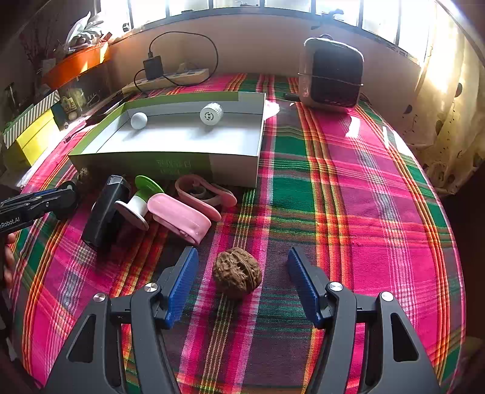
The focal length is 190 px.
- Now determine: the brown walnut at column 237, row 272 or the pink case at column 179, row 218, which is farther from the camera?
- the pink case
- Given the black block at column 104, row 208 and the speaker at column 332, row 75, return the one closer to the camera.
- the black block
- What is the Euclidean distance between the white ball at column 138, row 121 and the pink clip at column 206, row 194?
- 7.3 inches
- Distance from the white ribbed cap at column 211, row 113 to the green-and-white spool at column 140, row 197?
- 5.7 inches
